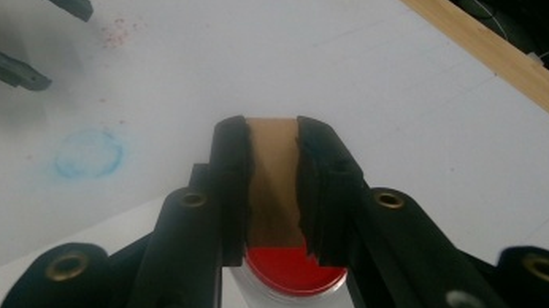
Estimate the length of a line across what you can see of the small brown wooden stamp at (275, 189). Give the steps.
True size ≈ 3.6 cm
Edges: (275, 117), (276, 244)
Apparent size = √((276 − 275)² + (244 − 117)²) = 127 px
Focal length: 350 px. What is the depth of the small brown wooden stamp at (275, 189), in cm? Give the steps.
Depth = focal length × true size ÷ apparent size = 350 × 3.6 ÷ 127 = 9.9 cm
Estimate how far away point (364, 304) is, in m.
0.068
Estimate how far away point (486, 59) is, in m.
0.394
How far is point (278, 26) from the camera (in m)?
0.370
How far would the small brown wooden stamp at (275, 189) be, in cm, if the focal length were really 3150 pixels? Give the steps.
Depth = focal length × true size ÷ apparent size = 3150 × 3.6 ÷ 127 = 89.3 cm
